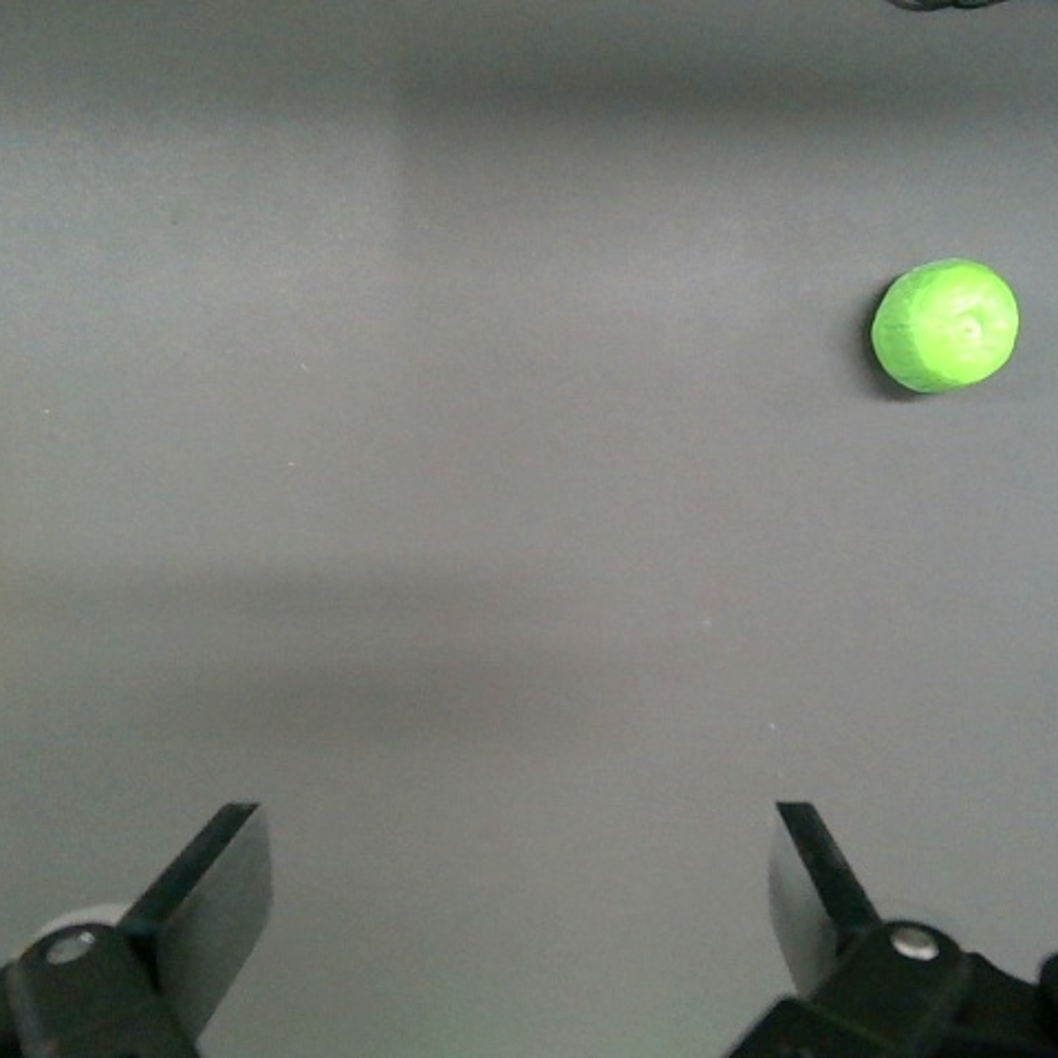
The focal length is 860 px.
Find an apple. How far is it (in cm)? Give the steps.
Pixel: (946, 325)
Opposite edges: (929, 262), (960, 386)
Apparent span = √((960 - 929)² + (386 - 262)²) = 128 px
Physical span ≈ 7.1 cm
Distance from the camera = focal length · physical span / apparent span = 860 · 7.1 / 128 = 47.7 cm
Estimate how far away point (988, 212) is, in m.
0.502
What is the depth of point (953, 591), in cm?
55.1
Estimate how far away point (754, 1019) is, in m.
0.624
